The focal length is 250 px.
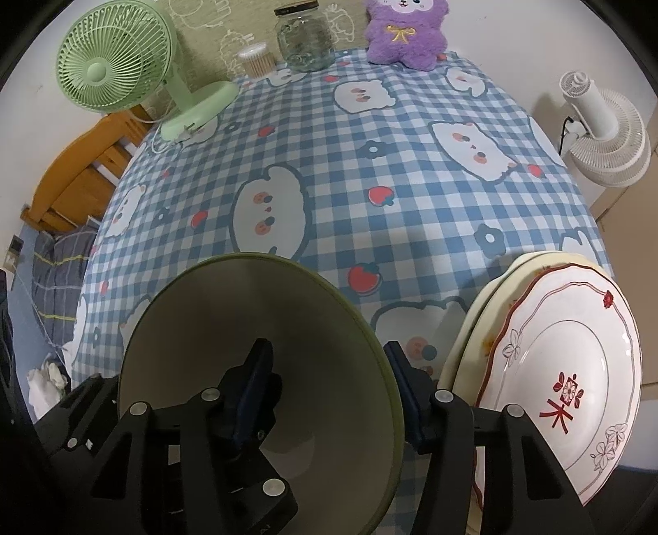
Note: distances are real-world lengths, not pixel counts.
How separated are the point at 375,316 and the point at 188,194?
0.254 meters

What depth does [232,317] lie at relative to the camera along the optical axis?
0.372ft

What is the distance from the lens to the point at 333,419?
4.00 inches

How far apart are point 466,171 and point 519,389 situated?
0.635 ft

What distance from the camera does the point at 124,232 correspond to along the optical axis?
268 mm

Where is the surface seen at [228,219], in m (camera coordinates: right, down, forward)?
(-0.096, -0.061, 0.229)

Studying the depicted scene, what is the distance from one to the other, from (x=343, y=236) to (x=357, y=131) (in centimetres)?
13.7

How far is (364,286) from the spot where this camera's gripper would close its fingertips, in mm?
67

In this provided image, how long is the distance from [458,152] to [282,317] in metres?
0.239

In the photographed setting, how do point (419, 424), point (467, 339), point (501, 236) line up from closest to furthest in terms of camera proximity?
1. point (419, 424)
2. point (467, 339)
3. point (501, 236)

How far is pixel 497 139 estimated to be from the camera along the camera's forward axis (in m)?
0.210

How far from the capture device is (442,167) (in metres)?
0.206

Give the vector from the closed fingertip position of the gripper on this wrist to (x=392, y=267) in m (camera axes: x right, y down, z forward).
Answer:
(0.047, -0.047, 0.053)

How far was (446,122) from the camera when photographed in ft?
0.751

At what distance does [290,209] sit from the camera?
21.8cm

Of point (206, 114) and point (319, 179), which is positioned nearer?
point (319, 179)

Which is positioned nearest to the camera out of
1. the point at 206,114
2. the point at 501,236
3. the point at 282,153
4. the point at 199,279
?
the point at 199,279

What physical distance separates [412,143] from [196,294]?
0.240 metres

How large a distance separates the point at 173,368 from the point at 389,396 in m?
0.111

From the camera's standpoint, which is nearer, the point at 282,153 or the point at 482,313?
the point at 482,313

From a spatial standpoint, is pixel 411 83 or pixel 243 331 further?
pixel 411 83

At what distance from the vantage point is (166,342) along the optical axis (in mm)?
108

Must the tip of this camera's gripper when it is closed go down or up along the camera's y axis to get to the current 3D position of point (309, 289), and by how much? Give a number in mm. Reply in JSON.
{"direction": "up", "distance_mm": 34}

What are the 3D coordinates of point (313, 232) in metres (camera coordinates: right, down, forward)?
(-0.011, -0.041, 0.206)

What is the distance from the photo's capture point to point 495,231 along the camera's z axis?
17.4 cm

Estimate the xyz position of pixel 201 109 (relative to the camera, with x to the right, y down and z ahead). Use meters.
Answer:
(-0.212, -0.291, 0.316)

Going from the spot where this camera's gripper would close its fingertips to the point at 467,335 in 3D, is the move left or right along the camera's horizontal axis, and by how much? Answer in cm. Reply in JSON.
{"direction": "right", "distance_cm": 7.6}
